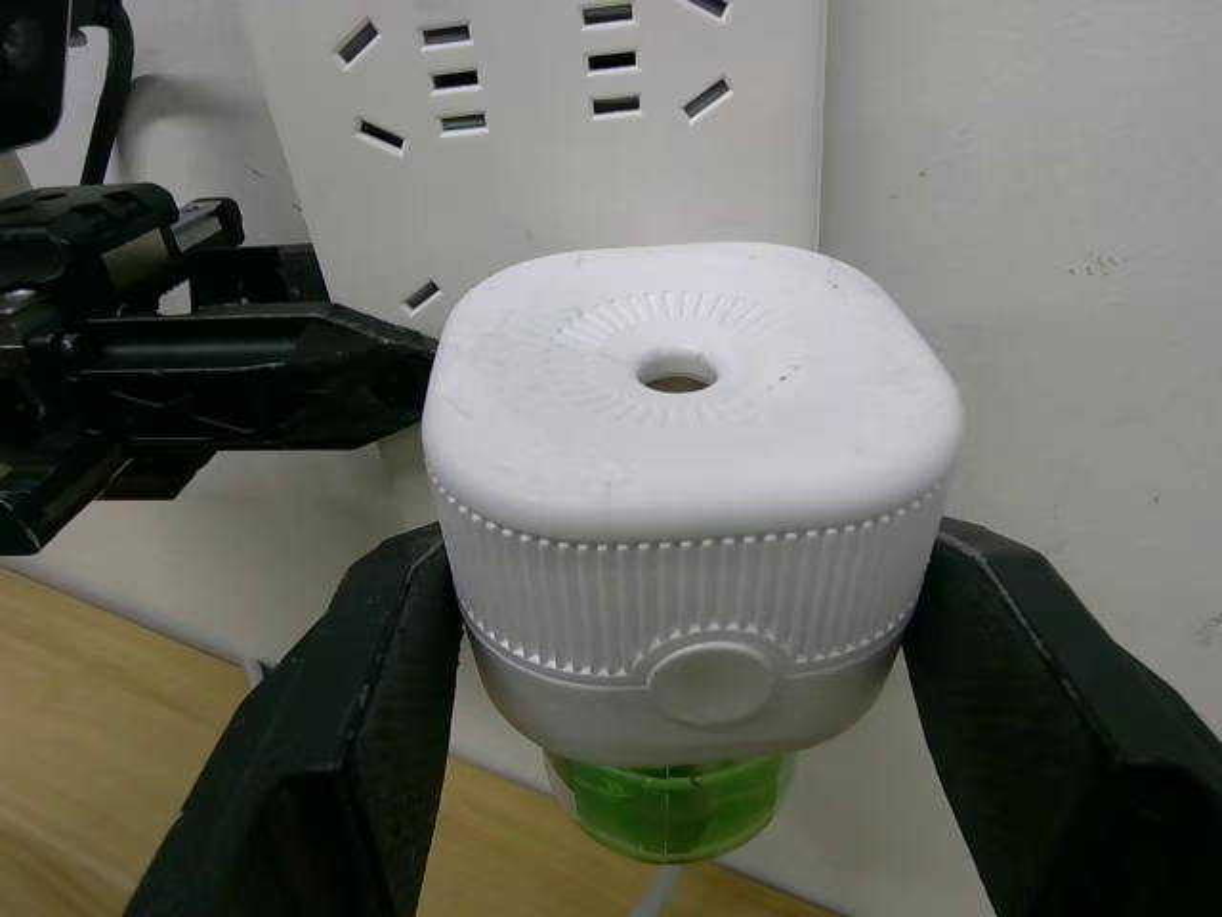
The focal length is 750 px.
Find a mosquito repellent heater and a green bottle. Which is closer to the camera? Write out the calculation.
Mosquito repellent heater: pixel (684, 476), depth: about 6.8 cm
Green bottle: pixel (667, 805), depth: about 10.1 cm
Comparison: 6.8 < 10.1
Answer: mosquito repellent heater
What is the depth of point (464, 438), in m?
0.07
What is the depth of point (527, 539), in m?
0.07
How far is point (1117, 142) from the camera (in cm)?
13.1
